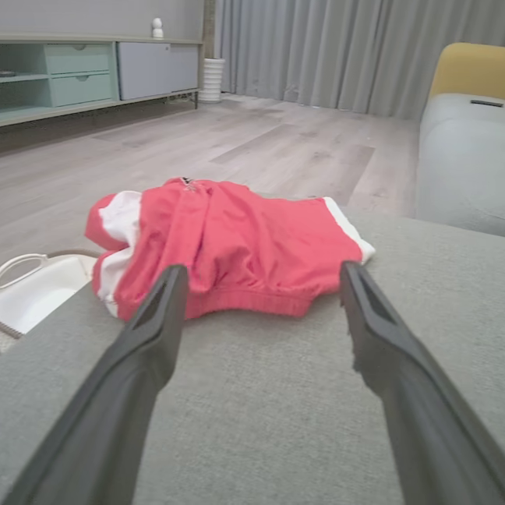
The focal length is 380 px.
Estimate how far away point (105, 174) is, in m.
1.639
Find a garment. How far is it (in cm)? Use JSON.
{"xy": [231, 244], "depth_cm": 31.5}
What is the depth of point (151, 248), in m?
0.316
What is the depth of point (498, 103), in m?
1.940
